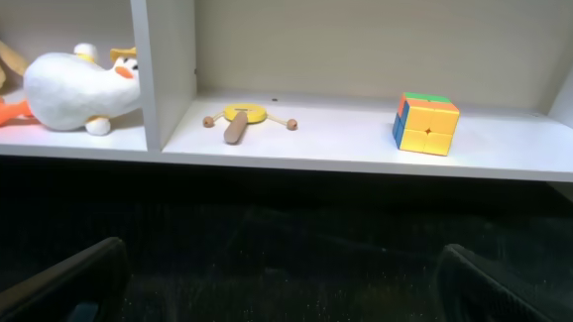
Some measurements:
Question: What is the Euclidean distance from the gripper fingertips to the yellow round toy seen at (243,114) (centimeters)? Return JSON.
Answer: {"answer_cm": 29.7}

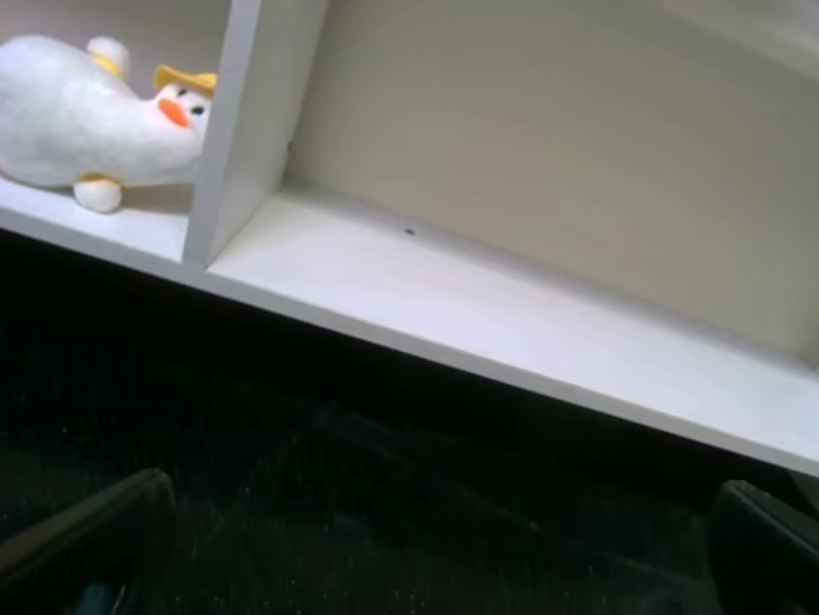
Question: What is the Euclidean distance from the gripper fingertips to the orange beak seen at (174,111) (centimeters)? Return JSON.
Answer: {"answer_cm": 29.1}

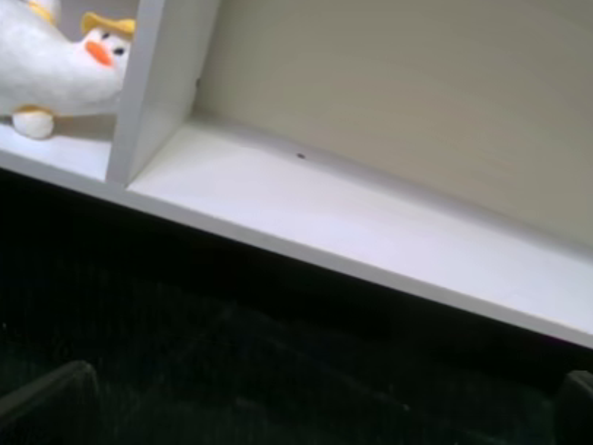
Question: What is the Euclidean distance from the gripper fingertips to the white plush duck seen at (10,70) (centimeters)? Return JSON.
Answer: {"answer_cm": 30.2}

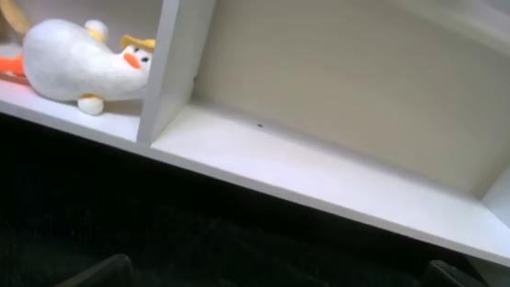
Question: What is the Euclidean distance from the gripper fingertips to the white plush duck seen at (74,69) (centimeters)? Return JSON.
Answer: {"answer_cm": 30.4}

